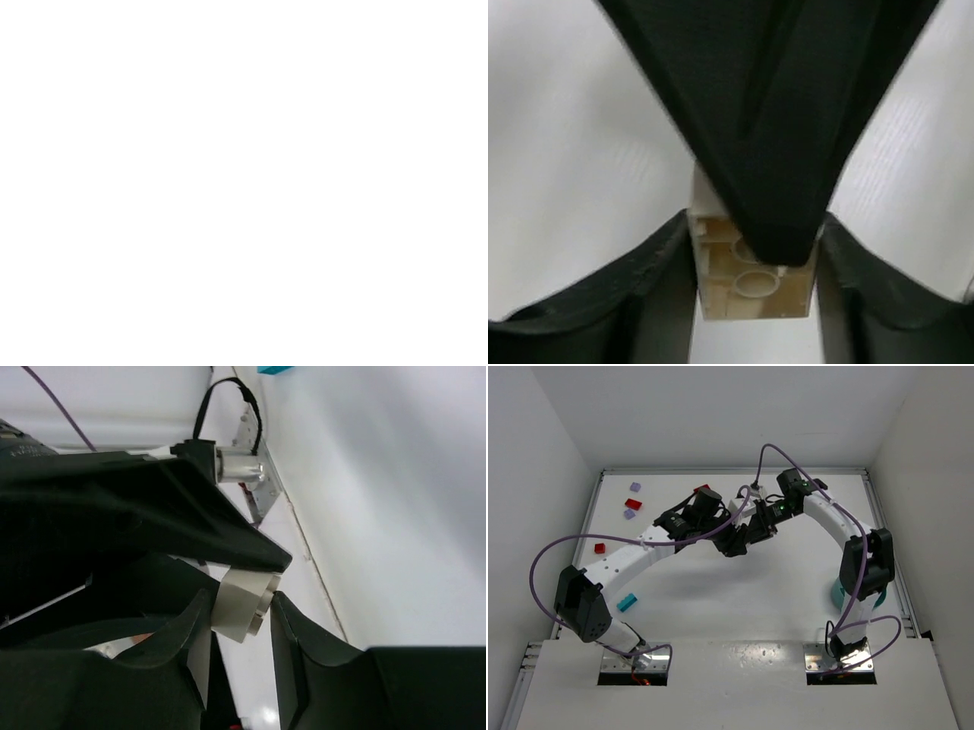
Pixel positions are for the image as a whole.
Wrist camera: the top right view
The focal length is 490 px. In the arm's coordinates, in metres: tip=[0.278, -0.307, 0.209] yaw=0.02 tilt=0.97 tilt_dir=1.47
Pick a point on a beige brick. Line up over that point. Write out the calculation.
Beige brick: at (747, 290)
Spot straight below the gripper: (755, 221)
Offset right in the image: about -0.003 m
Offset up in the image: about -0.020 m
Image right, in the arm's axes = (cos(yaw), sin(yaw)) = (cos(0.02), sin(0.02)) = (1.000, 0.020)
Image up, in the arm's axes = (-sin(yaw), cos(yaw)) = (-0.020, 1.000)
Move = offset right * image right + offset up * image up = -0.003 * (1.000, 0.020) + (-0.020) * (-0.020, 1.000) = (-0.003, -0.020) m
Goal = tip + move = (0.278, -0.307) + (-0.003, -0.020) = (0.275, -0.327) m
Length of the move = sqrt((-0.003)^2 + (-0.020)^2) = 0.02022 m
Lined up before the move (within 0.02 m)? 0.02022 >= 0.02, so no
